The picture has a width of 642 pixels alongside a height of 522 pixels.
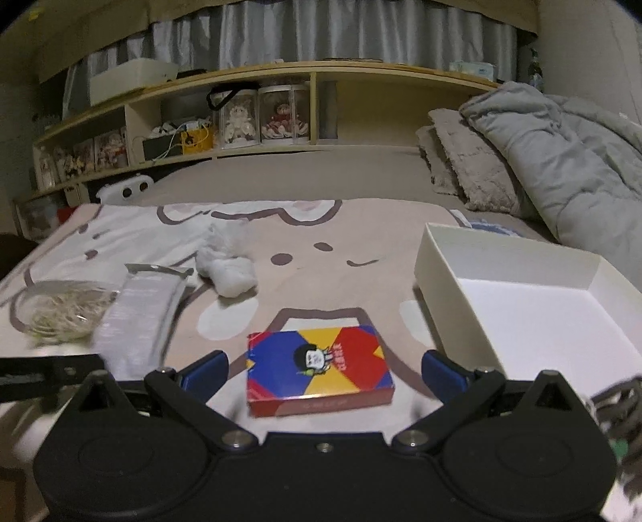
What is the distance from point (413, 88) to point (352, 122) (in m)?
0.289

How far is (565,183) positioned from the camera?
1.218 ft

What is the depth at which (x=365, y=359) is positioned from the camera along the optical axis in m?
0.186

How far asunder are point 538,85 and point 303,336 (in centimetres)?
136.4

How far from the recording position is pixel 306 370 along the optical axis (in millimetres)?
177

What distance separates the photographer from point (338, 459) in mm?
51

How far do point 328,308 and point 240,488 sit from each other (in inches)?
8.28

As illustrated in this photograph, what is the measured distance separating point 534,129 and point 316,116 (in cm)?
67.2

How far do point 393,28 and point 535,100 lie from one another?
74.5 centimetres

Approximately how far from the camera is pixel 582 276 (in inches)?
10.50

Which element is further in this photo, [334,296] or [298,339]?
[334,296]

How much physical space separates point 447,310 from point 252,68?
0.917 meters

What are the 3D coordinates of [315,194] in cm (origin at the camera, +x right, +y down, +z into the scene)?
(-2.3, -16.0, 54.8)

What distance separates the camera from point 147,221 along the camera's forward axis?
39.2 cm

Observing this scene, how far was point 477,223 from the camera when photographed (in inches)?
16.54

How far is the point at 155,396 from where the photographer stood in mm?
71

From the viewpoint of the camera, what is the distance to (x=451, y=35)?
84.9 cm

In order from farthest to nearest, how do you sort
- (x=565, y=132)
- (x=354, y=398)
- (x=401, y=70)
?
1. (x=401, y=70)
2. (x=565, y=132)
3. (x=354, y=398)

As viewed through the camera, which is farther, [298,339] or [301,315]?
[301,315]

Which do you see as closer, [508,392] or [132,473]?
[132,473]

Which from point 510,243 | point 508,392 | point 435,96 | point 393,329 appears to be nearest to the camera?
point 508,392

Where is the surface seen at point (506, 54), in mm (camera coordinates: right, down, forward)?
(791, -997, 858)

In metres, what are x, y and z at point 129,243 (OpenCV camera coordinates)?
(-0.274, -0.048, 0.343)
